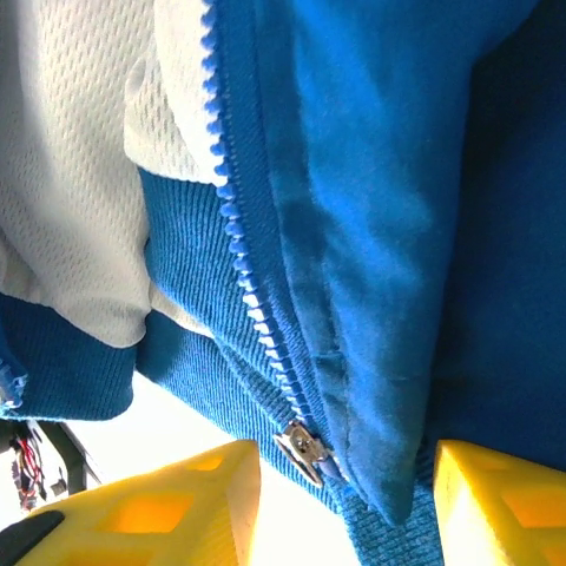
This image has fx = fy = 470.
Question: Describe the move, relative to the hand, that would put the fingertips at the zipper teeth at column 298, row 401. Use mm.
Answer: left 11 mm, up 4 mm, forward 15 mm

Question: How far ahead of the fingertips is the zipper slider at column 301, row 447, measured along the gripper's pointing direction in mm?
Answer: 15 mm

